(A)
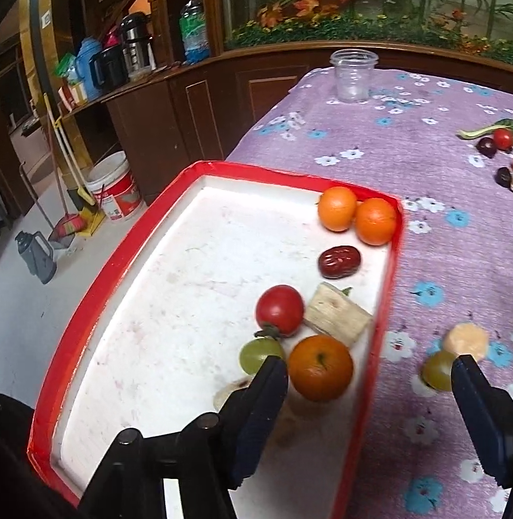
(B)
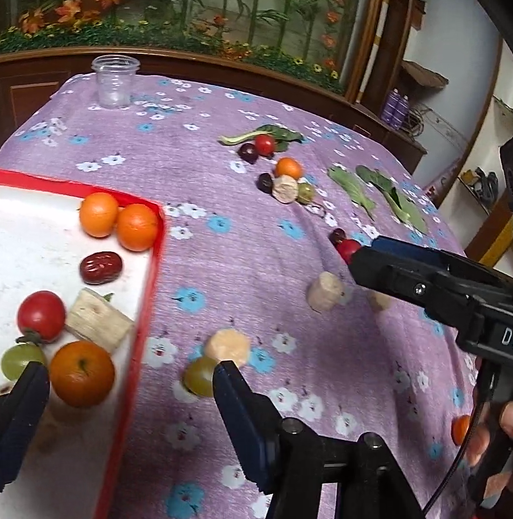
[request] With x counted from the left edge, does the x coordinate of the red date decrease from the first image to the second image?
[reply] yes
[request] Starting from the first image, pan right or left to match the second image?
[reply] right
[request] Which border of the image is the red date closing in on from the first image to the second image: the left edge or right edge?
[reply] left edge
